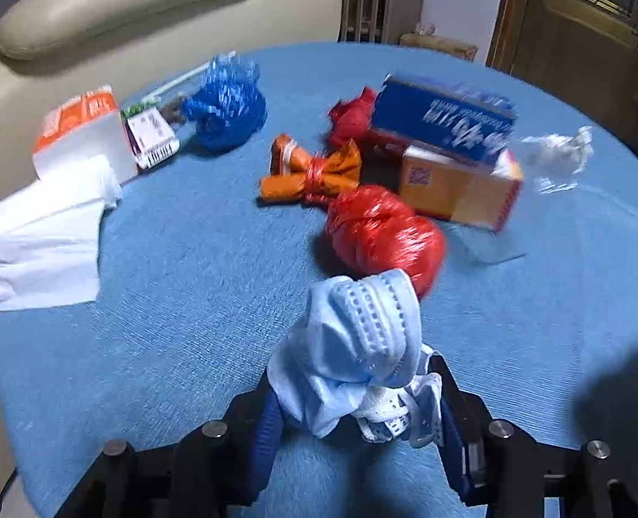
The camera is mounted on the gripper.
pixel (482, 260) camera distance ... 20.8 centimetres
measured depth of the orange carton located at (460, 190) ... 21.3 centimetres
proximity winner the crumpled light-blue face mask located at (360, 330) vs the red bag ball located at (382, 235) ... the crumpled light-blue face mask
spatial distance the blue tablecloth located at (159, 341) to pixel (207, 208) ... 11.1 centimetres
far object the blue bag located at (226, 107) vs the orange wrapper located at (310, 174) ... the blue bag
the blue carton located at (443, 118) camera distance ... 19.2 centimetres
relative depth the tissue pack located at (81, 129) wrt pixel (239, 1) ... -31.9 centimetres
